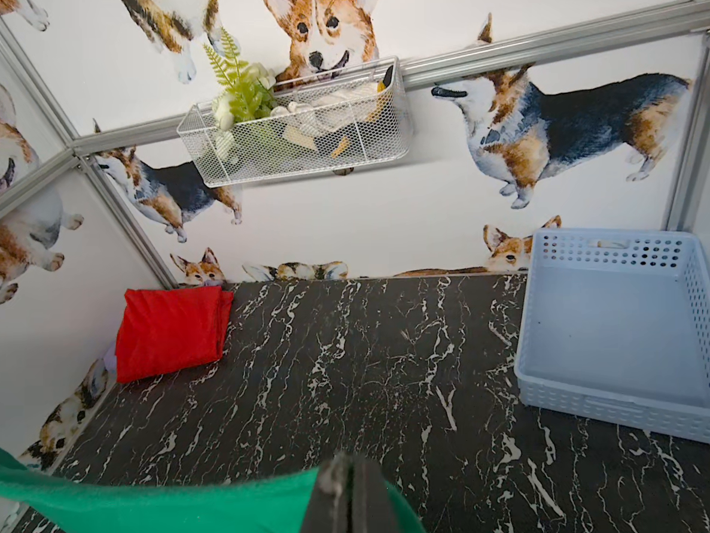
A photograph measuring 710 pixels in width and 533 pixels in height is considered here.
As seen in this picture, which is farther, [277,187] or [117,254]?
[117,254]

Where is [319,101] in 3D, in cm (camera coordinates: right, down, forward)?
(-5.9, -25.1, 64.6)

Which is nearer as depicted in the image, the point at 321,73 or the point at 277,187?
the point at 321,73

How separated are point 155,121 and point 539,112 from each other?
754mm

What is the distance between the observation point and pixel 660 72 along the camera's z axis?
1.987 feet

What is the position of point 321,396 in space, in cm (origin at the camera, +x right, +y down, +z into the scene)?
(-6.3, 22.4, 76.0)

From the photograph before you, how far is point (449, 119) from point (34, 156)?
0.851 metres

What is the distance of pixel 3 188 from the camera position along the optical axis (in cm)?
77.5

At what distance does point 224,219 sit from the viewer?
98.2cm

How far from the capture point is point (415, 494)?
1.957ft

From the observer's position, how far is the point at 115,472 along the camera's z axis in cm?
77.0

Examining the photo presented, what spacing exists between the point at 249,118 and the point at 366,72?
21.1cm

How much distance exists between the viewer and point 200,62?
2.429 feet

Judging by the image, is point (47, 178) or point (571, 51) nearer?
point (571, 51)

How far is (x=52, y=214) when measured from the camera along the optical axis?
2.837ft

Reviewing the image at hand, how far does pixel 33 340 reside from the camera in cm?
82.5

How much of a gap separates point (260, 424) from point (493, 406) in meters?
0.415
